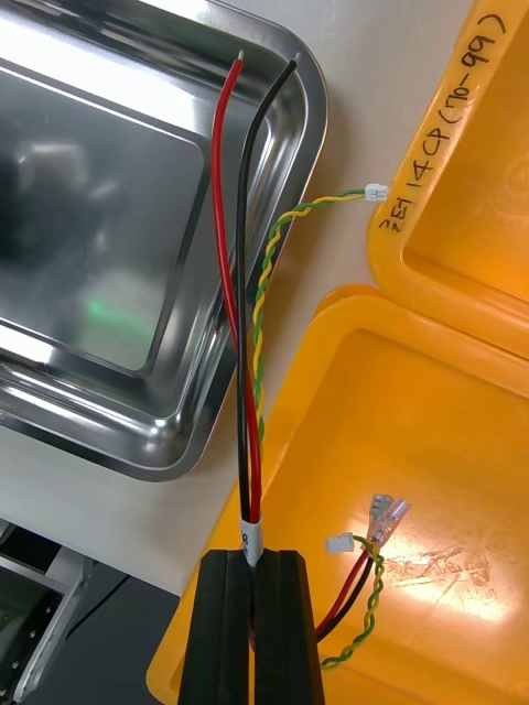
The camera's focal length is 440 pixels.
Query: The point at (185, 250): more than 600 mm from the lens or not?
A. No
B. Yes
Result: A
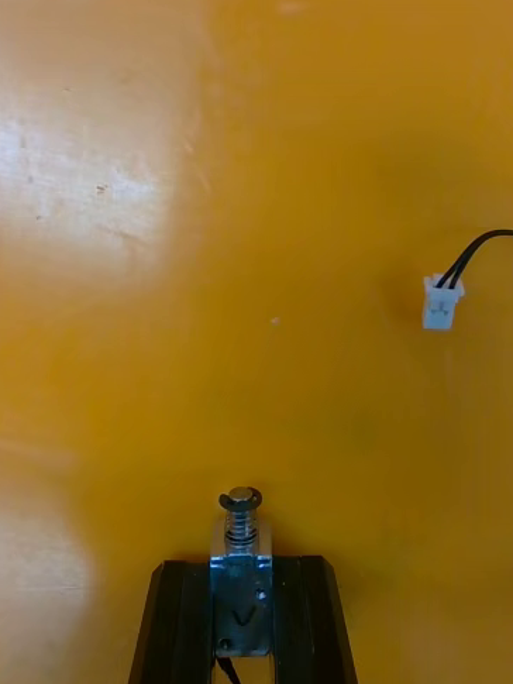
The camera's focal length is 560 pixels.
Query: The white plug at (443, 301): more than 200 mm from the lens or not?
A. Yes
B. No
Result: B
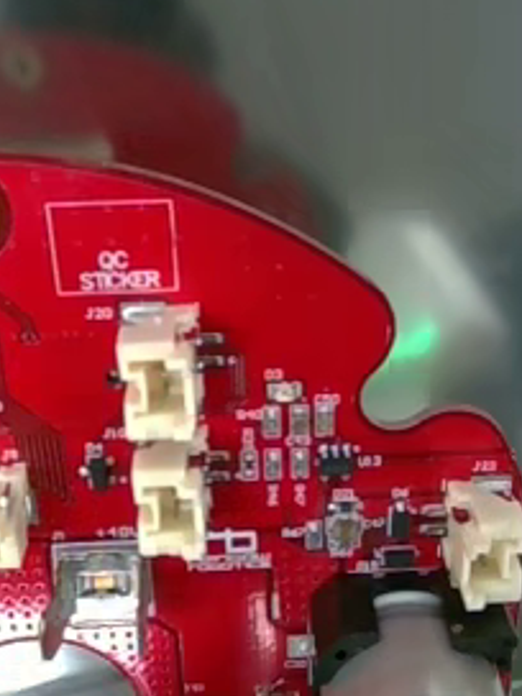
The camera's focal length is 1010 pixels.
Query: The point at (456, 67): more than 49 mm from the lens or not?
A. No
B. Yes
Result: B
